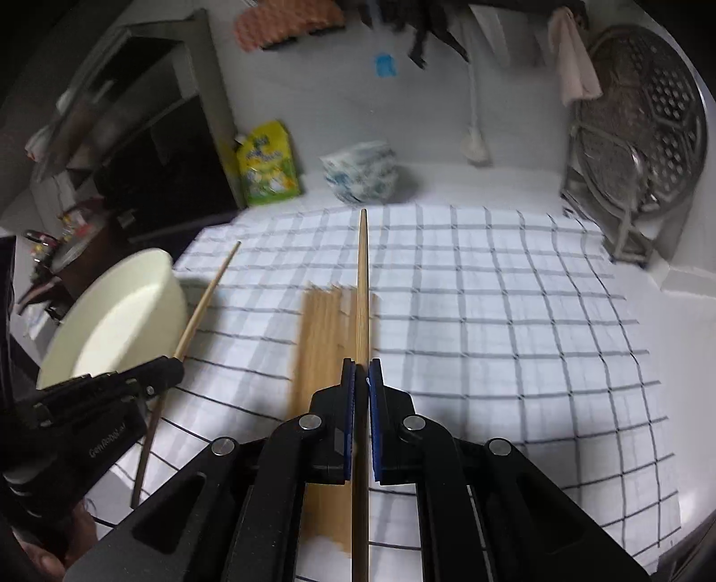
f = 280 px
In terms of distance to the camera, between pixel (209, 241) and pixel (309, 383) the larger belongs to pixel (209, 241).
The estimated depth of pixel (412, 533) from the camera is 13 cm.
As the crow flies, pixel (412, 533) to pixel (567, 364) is 18 cm.
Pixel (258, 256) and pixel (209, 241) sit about 15 cm from each other.
